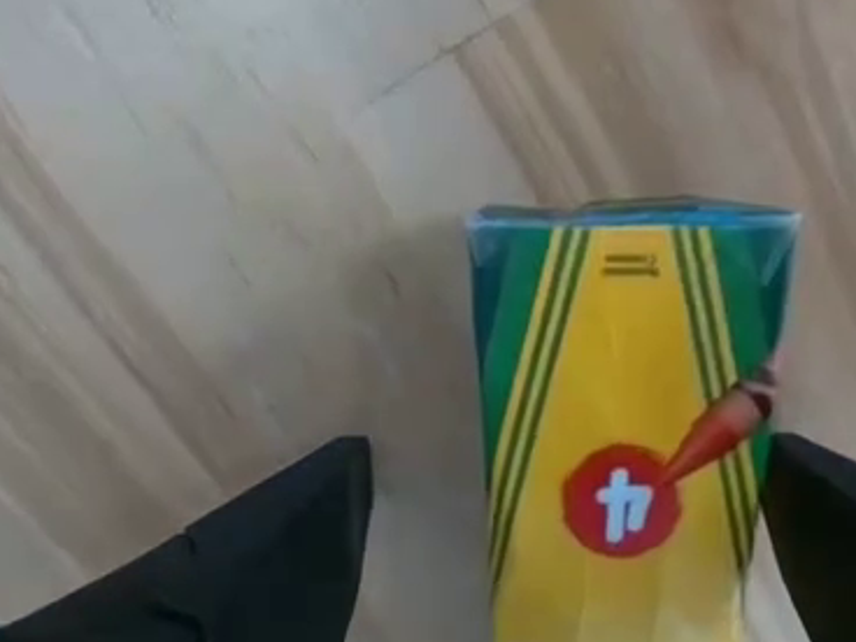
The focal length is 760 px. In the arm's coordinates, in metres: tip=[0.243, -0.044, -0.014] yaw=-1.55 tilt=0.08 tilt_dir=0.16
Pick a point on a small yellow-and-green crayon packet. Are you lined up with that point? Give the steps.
Small yellow-and-green crayon packet: at (622, 380)
Going straight down, the gripper lands at: (581, 460)
Offset right in the picture ≈ 0.002 m
Offset up in the picture ≈ 0.020 m
Picture right, in the arm's axes = (cos(yaw), sin(yaw)) = (cos(-1.55), sin(-1.55)) = (0.021, -1.000)
Picture up, in the arm's axes = (-sin(yaw), cos(yaw)) = (1.000, 0.021)
Move = offset right × picture right + offset up × picture up = 0.002 × (0.021, -1.000) + 0.020 × (1.000, 0.021) = (0.020, -0.002) m
Target = tip + move = (0.243, -0.044) + (0.020, -0.002) = (0.263, -0.046) m
Distance to move = √(0.020² + (-0.002)²) = 0.02010 m
Lined up (within 0.02 m)? 0.02010 ≥ 0.02, so no
